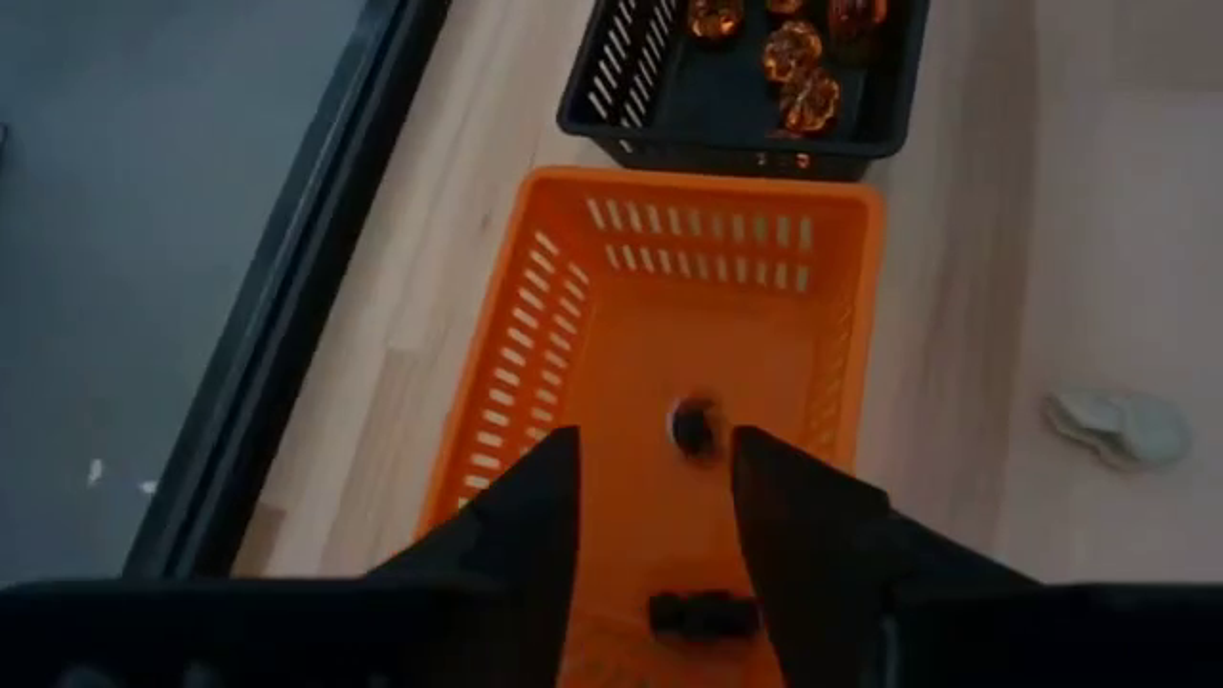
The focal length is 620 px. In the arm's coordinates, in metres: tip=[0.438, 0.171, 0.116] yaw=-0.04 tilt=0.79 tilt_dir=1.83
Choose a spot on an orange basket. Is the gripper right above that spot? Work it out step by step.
Orange basket: pixel (681, 285)
Where the gripper would land: (743, 529)
Gap right in the picture ≈ -0.017 m
Gap up in the picture ≈ 0.090 m
Picture right, in the arm's axes = (cos(yaw), sin(yaw)) = (cos(-0.04), sin(-0.04)) = (0.999, -0.040)
Picture up, in the arm's axes = (-sin(yaw), cos(yaw)) = (0.040, 0.999)
Move = gap right × picture right + gap up × picture up = -0.017 × (0.999, -0.040) + 0.090 × (0.040, 0.999) = (-0.013, 0.091) m
Target = tip + move = (0.438, 0.171) + (-0.013, 0.091) = (0.425, 0.262) m
Length of the move = √((-0.013)² + 0.091²) = 0.092 m
Lined up (within 0.02 m)? 0.092 ≥ 0.02, so no
